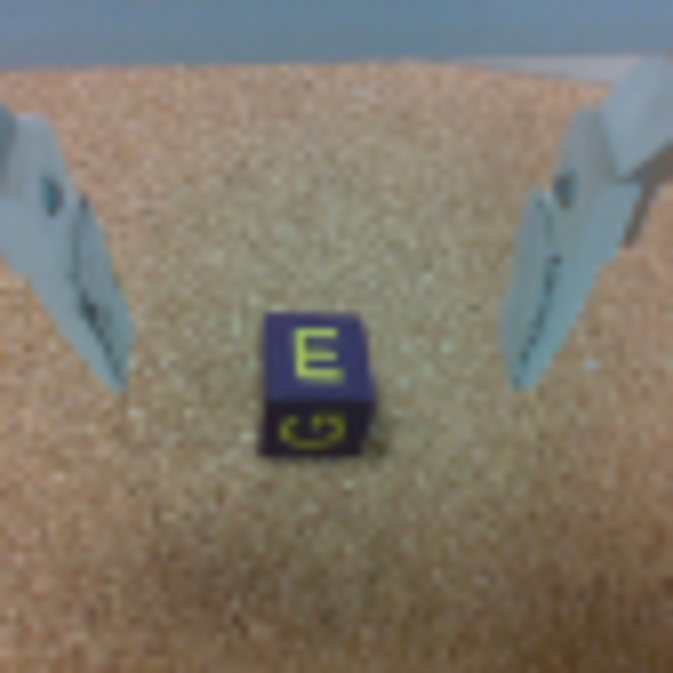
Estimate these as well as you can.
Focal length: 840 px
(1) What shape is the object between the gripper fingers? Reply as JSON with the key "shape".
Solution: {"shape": "cube"}
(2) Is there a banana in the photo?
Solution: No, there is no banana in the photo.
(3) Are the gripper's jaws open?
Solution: Yes, they're open.
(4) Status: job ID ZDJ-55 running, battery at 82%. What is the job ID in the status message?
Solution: The job ID is ZDJ-55.
(5) Along the camera's viewing axis, how much farther is the cork worktop at (x=244, y=124) than the purple block at (x=316, y=380), in centimeters? A rough figure will do. Just the number.
Solution: 14
(6) Give me the depth of pixel (x=316, y=284). Report lengths in centimeters. A rough figure will do. Just the number.
Solution: 34
